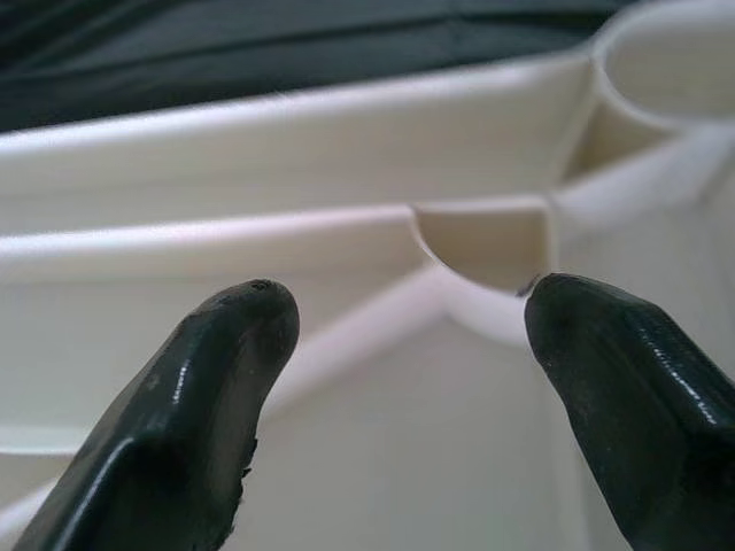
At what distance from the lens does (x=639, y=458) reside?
6.4 cm

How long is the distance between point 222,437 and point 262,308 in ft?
0.08

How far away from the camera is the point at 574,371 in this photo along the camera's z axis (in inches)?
3.10

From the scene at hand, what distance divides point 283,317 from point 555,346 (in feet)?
0.17

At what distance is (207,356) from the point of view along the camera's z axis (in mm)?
65

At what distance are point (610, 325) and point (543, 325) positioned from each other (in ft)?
0.06

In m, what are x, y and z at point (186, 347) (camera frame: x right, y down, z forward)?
(-0.027, 0.010, 0.066)

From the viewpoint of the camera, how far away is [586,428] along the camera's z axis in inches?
2.92

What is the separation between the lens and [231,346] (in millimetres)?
69

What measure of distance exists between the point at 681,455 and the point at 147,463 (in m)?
0.06

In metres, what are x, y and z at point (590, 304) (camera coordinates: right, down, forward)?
(0.035, 0.005, 0.075)

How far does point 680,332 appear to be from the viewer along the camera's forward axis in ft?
0.22

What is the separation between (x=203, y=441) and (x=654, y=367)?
2.40 inches

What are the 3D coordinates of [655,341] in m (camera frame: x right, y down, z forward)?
(0.040, 0.009, 0.066)

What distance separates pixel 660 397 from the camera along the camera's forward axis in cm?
6.1

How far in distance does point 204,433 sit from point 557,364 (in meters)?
0.06

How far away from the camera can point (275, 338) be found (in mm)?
89

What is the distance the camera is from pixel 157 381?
0.201 ft
